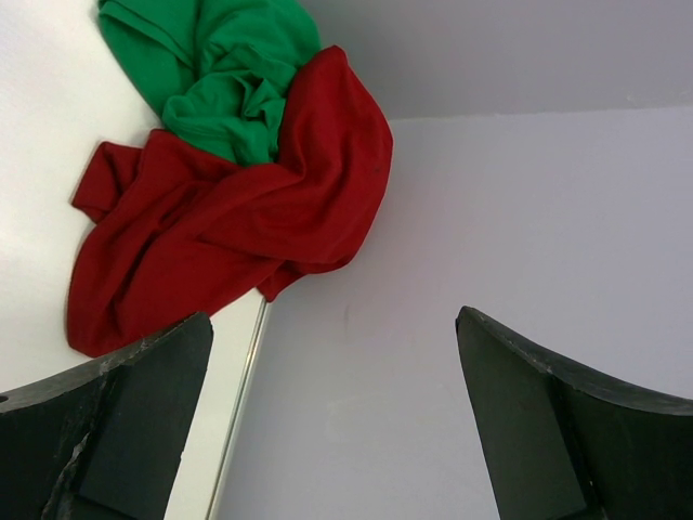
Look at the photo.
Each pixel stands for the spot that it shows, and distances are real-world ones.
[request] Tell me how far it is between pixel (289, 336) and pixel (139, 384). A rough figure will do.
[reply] 41 cm
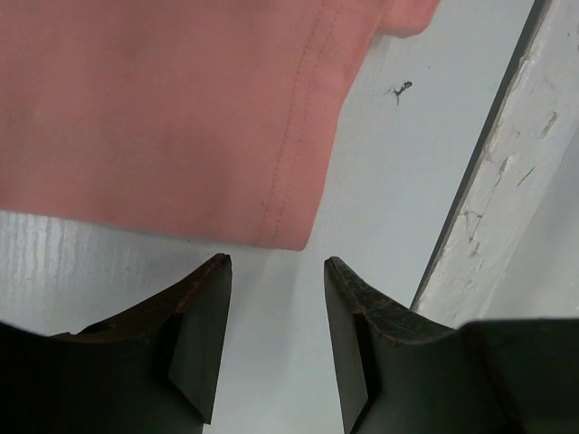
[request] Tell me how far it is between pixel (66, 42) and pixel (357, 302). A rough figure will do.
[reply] 12 cm
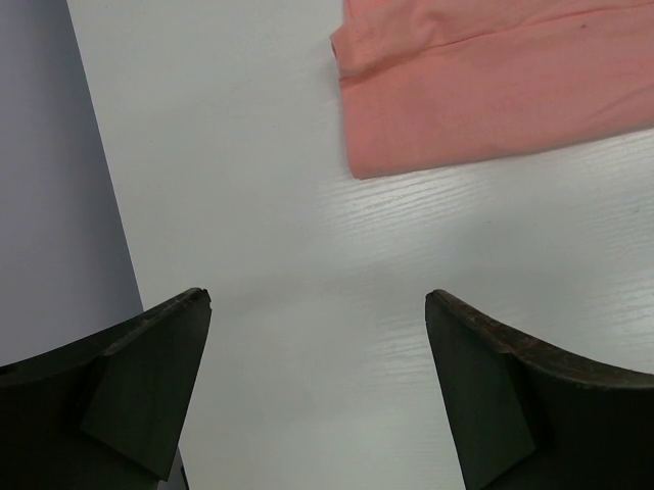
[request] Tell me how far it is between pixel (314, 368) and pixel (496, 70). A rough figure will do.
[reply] 23 cm
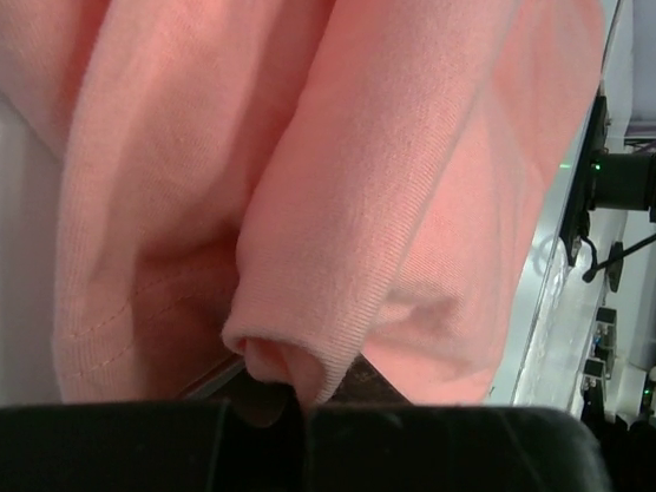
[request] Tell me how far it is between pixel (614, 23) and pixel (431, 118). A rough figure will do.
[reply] 60 cm
